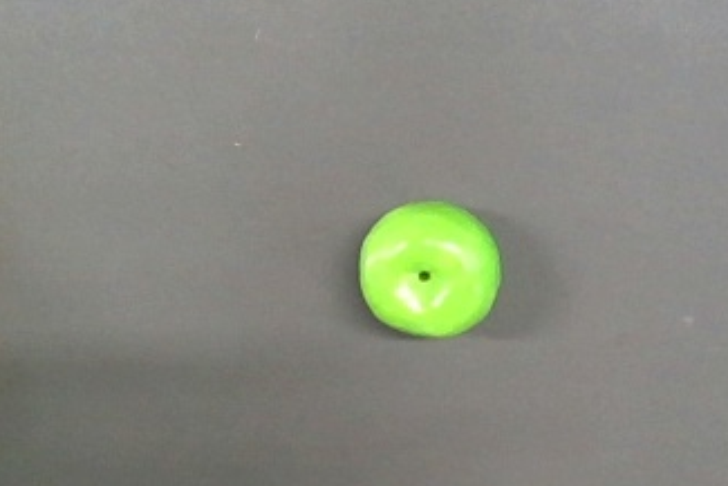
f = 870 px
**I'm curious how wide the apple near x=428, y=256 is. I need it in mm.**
77

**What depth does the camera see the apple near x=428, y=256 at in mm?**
463

